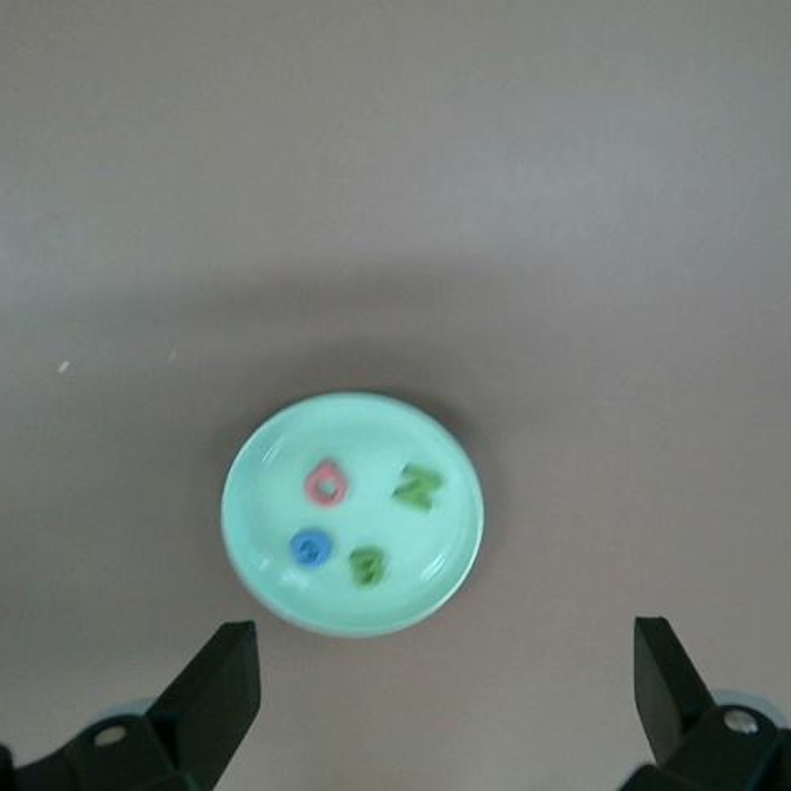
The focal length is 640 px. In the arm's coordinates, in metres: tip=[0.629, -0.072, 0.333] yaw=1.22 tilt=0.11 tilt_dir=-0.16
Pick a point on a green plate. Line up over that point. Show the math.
Green plate: at (355, 503)
Spot straight below the gripper: (460, 376)
Offset right in the picture ≈ -0.087 m
Offset up in the picture ≈ -0.101 m
Picture right, in the arm's axes = (cos(yaw), sin(yaw)) = (cos(1.22), sin(1.22)) = (0.344, 0.939)
Picture up, in the arm's axes = (-sin(yaw), cos(yaw)) = (-0.939, 0.344)
Move = offset right × picture right + offset up × picture up = -0.087 × (0.344, 0.939) + (-0.101) × (-0.939, 0.344) = (0.065, -0.116) m
New position = tip + move = (0.629, -0.072) + (0.065, -0.116) = (0.694, -0.188) m
Distance to move = √(0.065² + (-0.116)²) = 0.133 m
Lined up before moving (within 0.02 m)? 0.133 ≥ 0.02, so no
